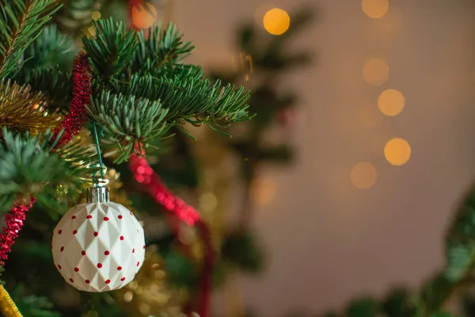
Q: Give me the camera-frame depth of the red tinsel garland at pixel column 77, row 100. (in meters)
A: 0.453 m
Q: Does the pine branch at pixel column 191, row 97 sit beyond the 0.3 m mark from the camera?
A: yes
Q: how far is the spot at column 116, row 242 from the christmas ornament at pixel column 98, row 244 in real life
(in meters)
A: 0.011 m
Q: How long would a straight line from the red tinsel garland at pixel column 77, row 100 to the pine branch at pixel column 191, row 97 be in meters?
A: 0.074 m
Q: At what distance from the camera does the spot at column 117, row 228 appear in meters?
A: 0.453 m
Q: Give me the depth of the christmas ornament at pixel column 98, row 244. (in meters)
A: 0.447 m
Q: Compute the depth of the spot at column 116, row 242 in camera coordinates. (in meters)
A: 0.450 m
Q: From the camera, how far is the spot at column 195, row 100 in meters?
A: 0.456 m
